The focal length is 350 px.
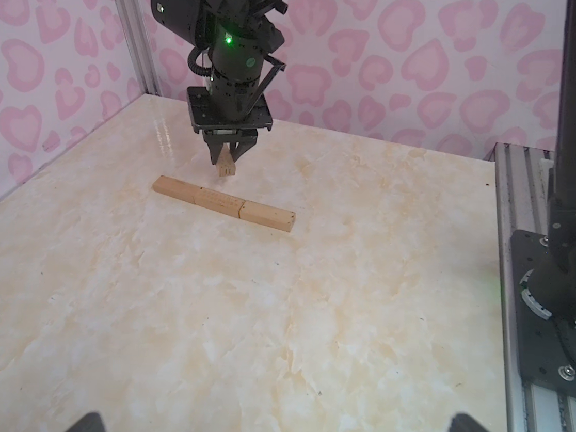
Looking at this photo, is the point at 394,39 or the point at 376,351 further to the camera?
the point at 394,39

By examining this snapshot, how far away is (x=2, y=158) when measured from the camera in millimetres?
549

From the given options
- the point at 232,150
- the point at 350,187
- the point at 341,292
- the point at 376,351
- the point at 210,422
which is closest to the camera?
the point at 210,422

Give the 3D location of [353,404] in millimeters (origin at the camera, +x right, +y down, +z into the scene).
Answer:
(61, 168, 323)

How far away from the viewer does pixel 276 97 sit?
72.6 cm

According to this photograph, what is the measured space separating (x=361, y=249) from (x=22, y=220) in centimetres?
48.5

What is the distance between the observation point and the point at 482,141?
2.098 ft

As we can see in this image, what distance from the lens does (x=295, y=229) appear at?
0.482 m

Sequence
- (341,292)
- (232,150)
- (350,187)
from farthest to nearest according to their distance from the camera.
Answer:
(350,187) > (232,150) > (341,292)

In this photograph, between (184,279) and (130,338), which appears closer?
(130,338)

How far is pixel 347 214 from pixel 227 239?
0.571ft

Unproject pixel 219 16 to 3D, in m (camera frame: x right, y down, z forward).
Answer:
(-0.066, -0.176, 0.336)

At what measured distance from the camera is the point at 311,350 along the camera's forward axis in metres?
0.361

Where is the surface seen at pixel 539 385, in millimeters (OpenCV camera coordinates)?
(242, 154, 335)

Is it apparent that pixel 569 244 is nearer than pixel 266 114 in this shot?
Yes

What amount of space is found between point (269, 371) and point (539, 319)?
291 mm

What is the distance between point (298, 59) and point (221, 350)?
0.517 m

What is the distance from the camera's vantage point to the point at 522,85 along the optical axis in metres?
0.572

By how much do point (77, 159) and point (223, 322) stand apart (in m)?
0.418

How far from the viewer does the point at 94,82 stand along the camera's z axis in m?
0.678

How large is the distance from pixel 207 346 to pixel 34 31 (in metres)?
0.557

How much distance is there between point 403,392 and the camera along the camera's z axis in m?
0.332

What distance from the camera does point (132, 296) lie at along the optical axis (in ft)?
1.327
